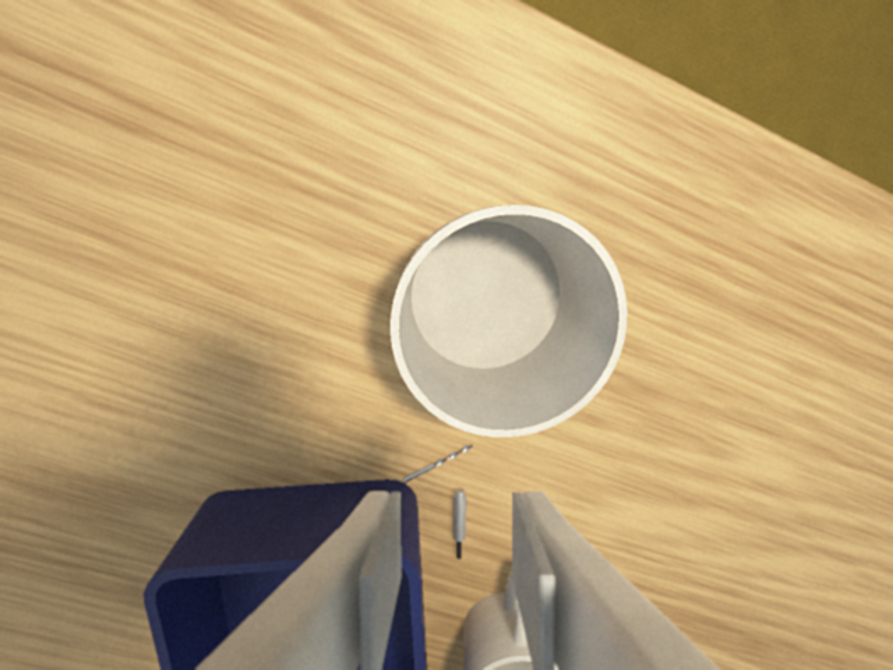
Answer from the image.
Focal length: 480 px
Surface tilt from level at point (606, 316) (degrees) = 88 degrees
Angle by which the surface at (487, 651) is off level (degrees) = 85 degrees
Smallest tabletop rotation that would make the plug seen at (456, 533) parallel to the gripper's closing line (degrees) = 89 degrees
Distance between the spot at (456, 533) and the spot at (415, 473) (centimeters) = 5.4 centimeters
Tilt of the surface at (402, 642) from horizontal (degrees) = 0 degrees
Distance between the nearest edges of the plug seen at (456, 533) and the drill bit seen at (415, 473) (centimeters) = 2.2 centimeters
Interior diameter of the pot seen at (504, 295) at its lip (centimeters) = 10.6 centimeters
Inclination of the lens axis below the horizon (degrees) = 74 degrees
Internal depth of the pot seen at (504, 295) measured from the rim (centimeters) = 7.6 centimeters
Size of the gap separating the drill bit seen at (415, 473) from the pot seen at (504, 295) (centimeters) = 5.2 centimeters
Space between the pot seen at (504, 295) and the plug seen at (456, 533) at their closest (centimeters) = 8.6 centimeters
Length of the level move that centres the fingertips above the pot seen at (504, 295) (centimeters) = 4.2 centimeters
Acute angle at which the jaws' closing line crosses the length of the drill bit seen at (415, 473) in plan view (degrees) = 28 degrees
